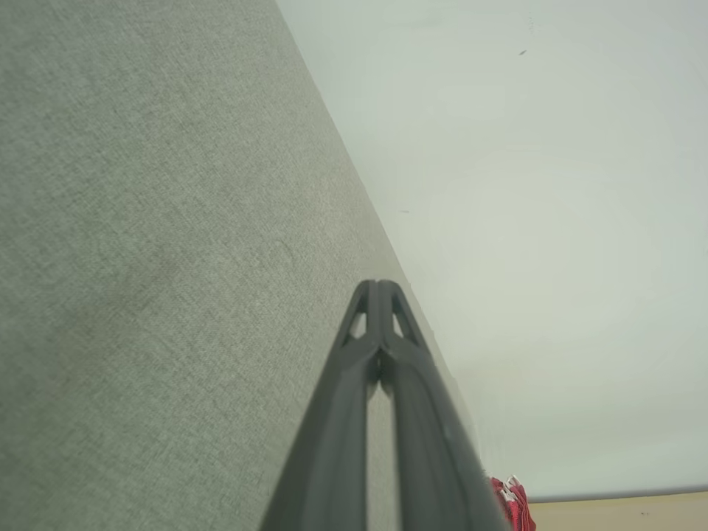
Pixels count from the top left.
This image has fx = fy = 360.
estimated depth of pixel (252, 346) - 18.9 cm
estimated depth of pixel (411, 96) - 53.1 cm
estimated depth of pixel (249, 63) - 24.4 cm
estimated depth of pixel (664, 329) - 73.6 cm
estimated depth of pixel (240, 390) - 17.8 cm
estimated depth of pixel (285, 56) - 30.9 cm
